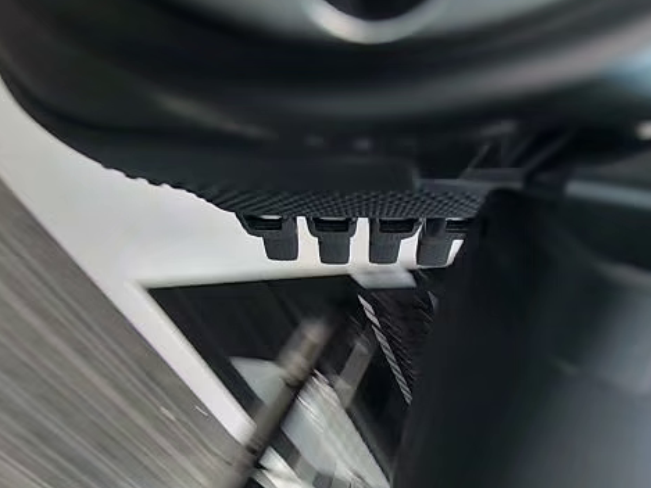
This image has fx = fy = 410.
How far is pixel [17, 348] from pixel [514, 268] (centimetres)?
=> Approximately 74.9 centimeters
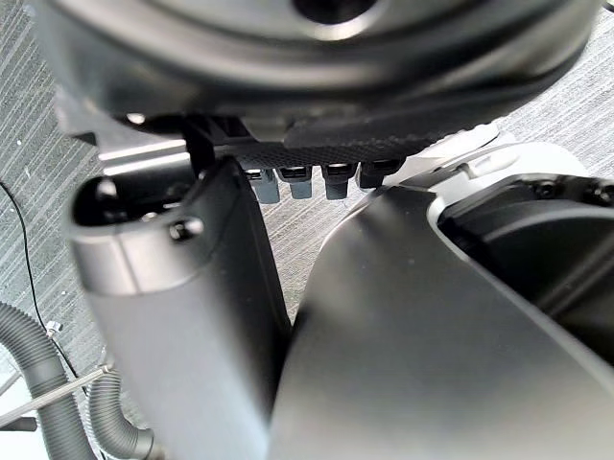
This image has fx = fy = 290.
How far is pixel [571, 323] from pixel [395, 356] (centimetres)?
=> Approximately 4.1 centimeters
